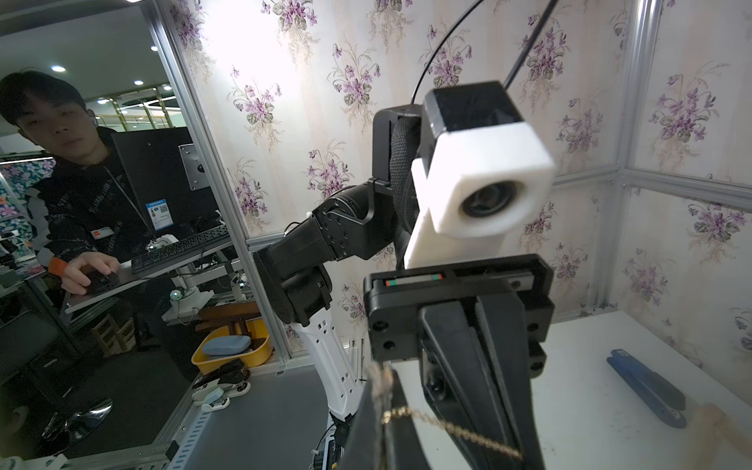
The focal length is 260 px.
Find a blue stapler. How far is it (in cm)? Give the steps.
Pixel: (664, 398)
Edge pixels: (639, 397), (661, 376)
Size in the image = sqrt((661 - 639)^2 + (397 - 376)^2) = 30 px
Actual size ≈ 5.9 cm
Depth = focal length * actual size / size in the image = 260 * 5.9 / 30 = 51.1 cm
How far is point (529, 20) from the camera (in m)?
0.593
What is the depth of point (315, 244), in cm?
32.2
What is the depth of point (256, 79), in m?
0.590
